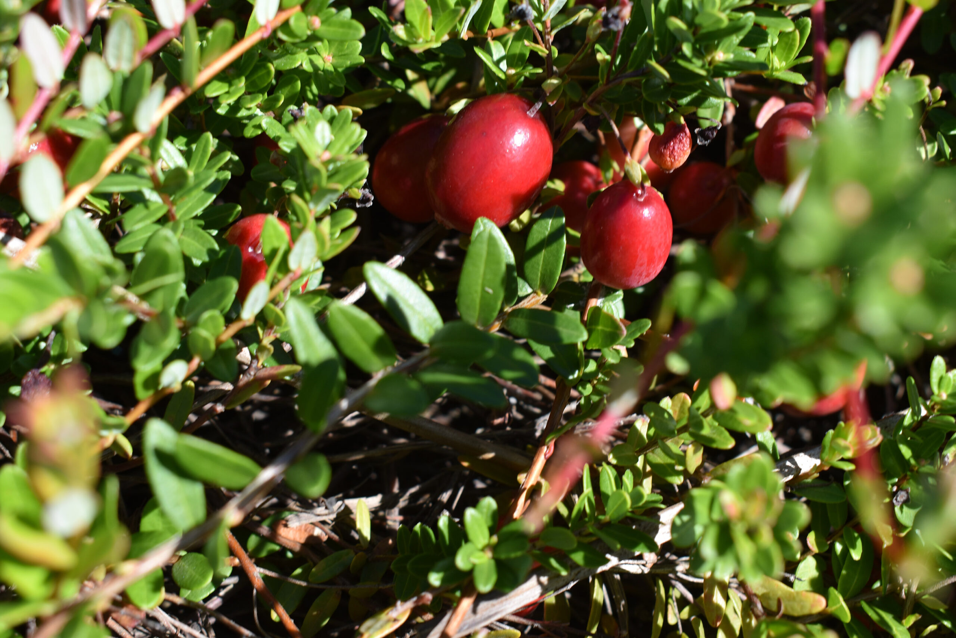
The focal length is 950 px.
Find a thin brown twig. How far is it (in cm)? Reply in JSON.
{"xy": [541, 452], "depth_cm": 12.6}
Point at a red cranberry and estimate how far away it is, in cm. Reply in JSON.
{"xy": [490, 163], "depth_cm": 12.1}
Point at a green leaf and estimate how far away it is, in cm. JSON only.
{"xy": [483, 276], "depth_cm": 10.7}
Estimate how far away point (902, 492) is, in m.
0.126
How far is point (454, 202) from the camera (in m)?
0.123
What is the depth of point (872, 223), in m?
0.074
